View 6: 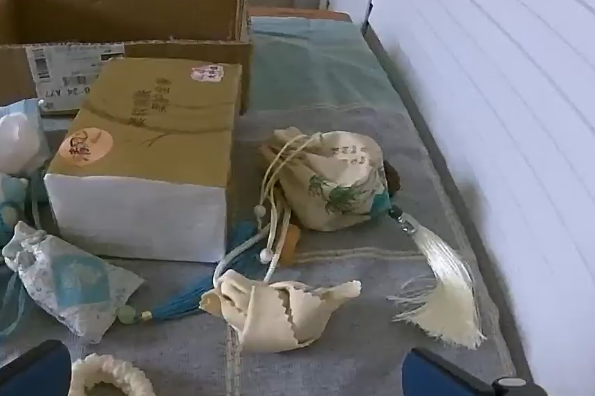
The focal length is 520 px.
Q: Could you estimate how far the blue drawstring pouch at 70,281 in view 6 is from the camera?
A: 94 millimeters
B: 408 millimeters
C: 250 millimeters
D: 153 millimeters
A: C: 250 millimeters
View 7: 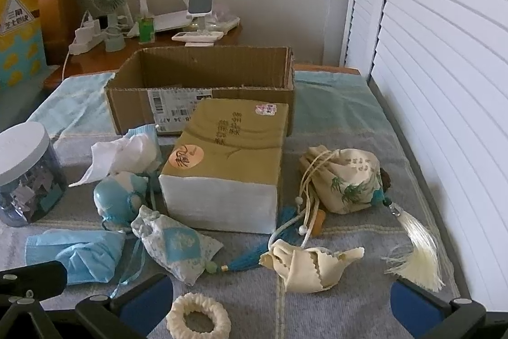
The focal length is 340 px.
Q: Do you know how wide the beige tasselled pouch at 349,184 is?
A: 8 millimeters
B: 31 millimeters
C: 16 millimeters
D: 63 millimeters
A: D: 63 millimeters
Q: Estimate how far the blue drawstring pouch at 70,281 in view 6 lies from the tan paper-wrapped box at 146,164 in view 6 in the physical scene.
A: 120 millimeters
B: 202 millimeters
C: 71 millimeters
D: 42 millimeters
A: C: 71 millimeters
